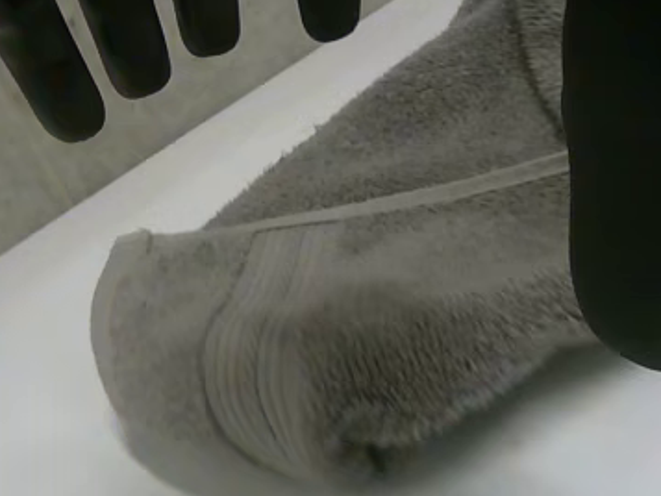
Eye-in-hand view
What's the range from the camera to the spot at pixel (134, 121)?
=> Approx. 75.3 centimeters.
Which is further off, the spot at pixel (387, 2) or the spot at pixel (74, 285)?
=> The spot at pixel (387, 2).
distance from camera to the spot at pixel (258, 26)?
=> Approx. 82.9 centimeters.
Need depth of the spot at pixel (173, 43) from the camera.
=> Approx. 76.6 centimeters.
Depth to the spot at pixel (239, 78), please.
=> Approx. 82.0 centimeters.
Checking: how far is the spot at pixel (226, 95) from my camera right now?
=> Approx. 81.2 centimeters.
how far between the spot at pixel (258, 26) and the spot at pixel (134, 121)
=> Approx. 18.8 centimeters.
